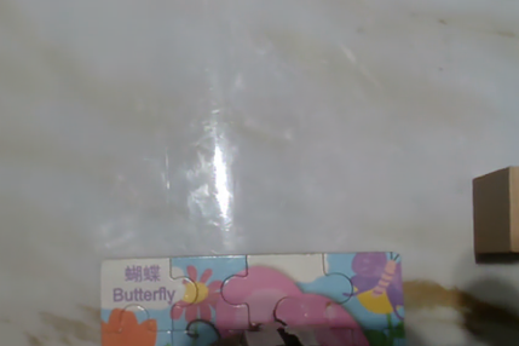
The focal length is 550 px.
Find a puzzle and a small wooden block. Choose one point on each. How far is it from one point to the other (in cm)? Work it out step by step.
Puzzle: pixel (179, 301), depth: about 22.2 cm
Small wooden block: pixel (518, 192), depth: about 19.0 cm
Difference across the image: about 12.5 cm
Depth difference = 22.2 - 19.0 = 3.2 cm
Straight-line distance = sqrt(difference across the image^2 + depth difference^2) = sqrt(12.5^2 + 3.2^2) = 12.9 cm
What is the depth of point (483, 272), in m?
0.217
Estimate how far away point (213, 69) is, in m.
0.230
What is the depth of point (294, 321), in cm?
21.9
